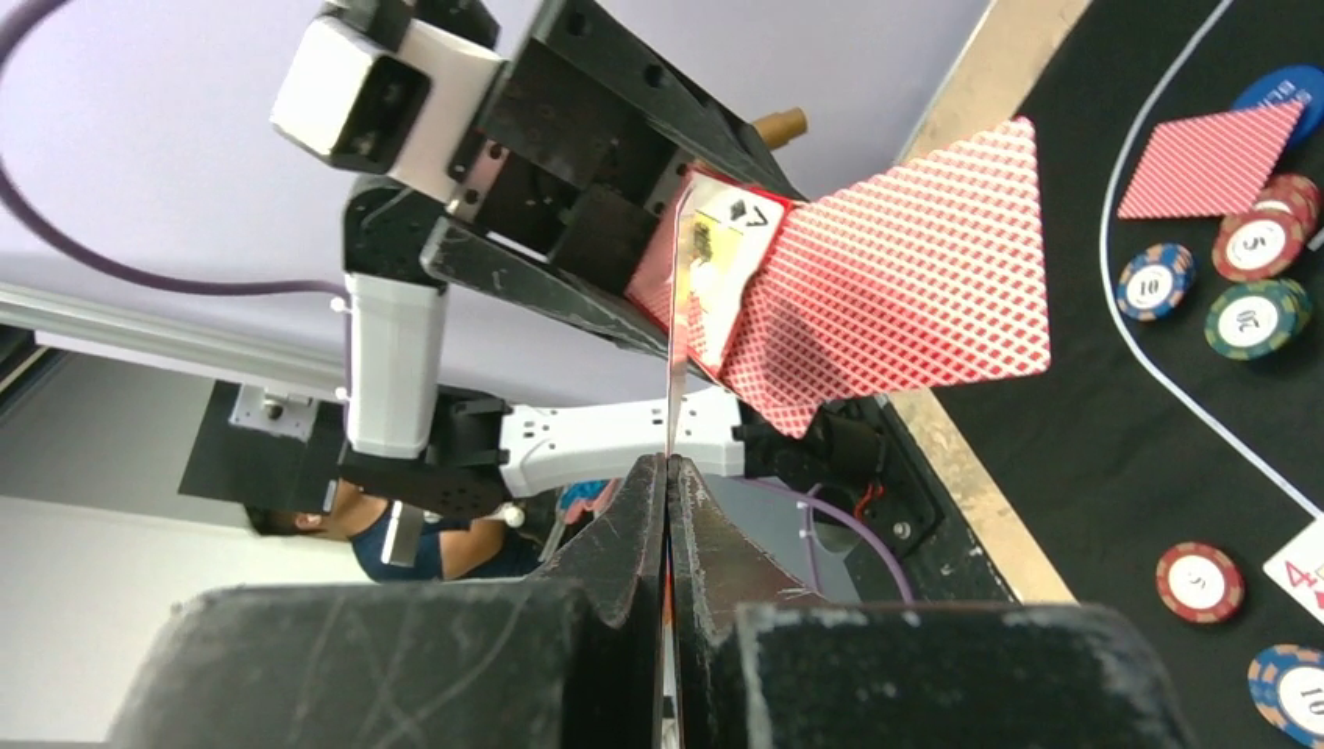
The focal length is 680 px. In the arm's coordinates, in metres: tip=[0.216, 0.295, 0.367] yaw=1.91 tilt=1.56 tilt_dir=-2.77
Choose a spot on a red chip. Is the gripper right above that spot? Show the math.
Red chip: at (1198, 576)
Where the gripper would land: right of the image
Offset right in the image ≈ -0.066 m
Offset up in the image ≈ 0.077 m
Image right, in the arm's axes = (cos(yaw), sin(yaw)) = (cos(1.91), sin(1.91)) = (-0.333, 0.943)
Image up, in the arm's axes = (-sin(yaw), cos(yaw)) = (-0.943, -0.333)
Move = offset right × image right + offset up × image up = -0.066 × (-0.333, 0.943) + 0.077 × (-0.943, -0.333) = (-0.051, -0.088) m
New position = tip + move = (0.216, 0.295) + (-0.051, -0.088) = (0.165, 0.207) m
Distance to move = √((-0.051)² + (-0.088)²) = 0.102 m
Lined up (within 0.02 m)? 0.102 ≥ 0.02, so no
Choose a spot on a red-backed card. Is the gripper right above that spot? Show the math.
Red-backed card: at (1210, 155)
Where the gripper would land: right of the image
Offset right in the image ≈ 0.062 m (as if seen from straight overhead; perspective puts the point's pixel left of the landing spot)
Offset up in the image ≈ 0.284 m
Image right, in the arm's axes = (cos(yaw), sin(yaw)) = (cos(1.91), sin(1.91)) = (-0.333, 0.943)
Image up, in the arm's axes = (-sin(yaw), cos(yaw)) = (-0.943, -0.333)
Move = offset right × image right + offset up × image up = 0.062 × (-0.333, 0.943) + 0.284 × (-0.943, -0.333) = (-0.288, -0.036) m
New position = tip + move = (0.216, 0.295) + (-0.288, -0.036) = (-0.072, 0.259) m
Distance to move = √((-0.288)² + (-0.036)²) = 0.290 m
Lined up (within 0.02 m)? 0.290 ≥ 0.02, so no
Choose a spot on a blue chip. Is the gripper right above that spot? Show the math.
Blue chip: at (1293, 85)
Where the gripper would land: right of the image
Offset right in the image ≈ 0.107 m (as if seen from straight overhead; perspective puts the point's pixel left of the landing spot)
Offset up in the image ≈ 0.288 m
Image right, in the arm's axes = (cos(yaw), sin(yaw)) = (cos(1.91), sin(1.91)) = (-0.333, 0.943)
Image up, in the arm's axes = (-sin(yaw), cos(yaw)) = (-0.943, -0.333)
Move = offset right × image right + offset up × image up = 0.107 × (-0.333, 0.943) + 0.288 × (-0.943, -0.333) = (-0.307, 0.005) m
New position = tip + move = (0.216, 0.295) + (-0.307, 0.005) = (-0.091, 0.300) m
Distance to move = √((-0.307)² + 0.005²) = 0.307 m
Lined up (within 0.02 m)? 0.307 ≥ 0.02, so no
